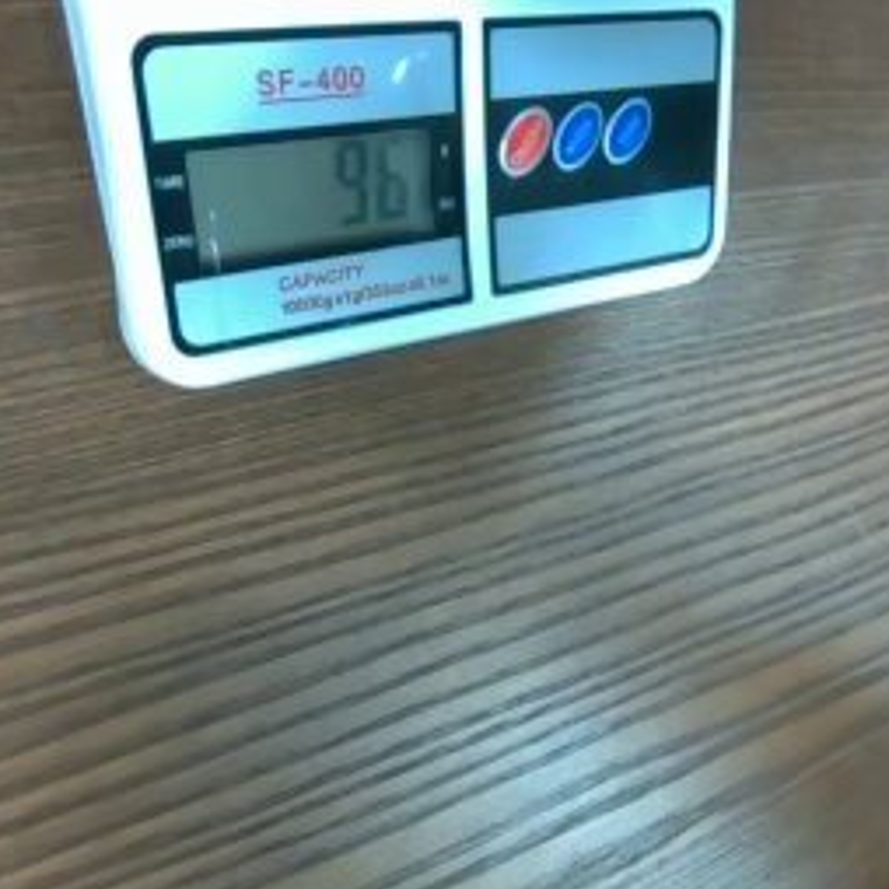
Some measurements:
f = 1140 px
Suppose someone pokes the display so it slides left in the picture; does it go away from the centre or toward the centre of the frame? away from the centre
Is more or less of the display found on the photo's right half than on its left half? less
